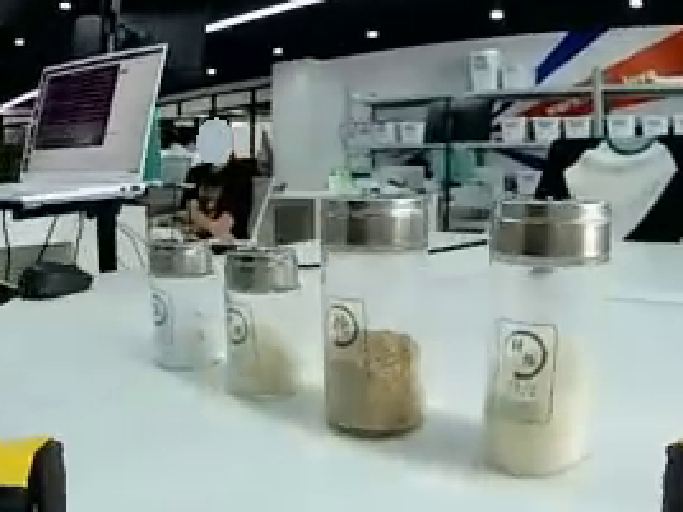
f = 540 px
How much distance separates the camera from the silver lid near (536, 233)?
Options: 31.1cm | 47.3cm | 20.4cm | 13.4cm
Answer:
20.4cm
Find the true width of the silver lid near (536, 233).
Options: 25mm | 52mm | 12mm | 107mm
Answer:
25mm
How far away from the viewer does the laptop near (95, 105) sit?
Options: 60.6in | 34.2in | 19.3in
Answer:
34.2in
